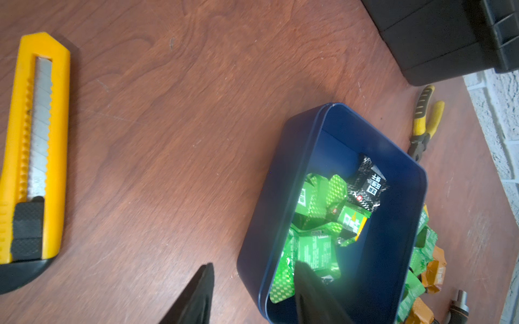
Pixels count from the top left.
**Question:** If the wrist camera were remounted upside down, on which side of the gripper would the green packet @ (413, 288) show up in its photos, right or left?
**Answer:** left

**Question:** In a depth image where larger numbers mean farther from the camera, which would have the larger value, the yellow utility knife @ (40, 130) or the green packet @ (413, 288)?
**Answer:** the green packet

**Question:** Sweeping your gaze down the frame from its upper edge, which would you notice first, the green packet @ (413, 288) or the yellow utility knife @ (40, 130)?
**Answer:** the yellow utility knife

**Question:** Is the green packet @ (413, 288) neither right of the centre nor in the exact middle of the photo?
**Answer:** no

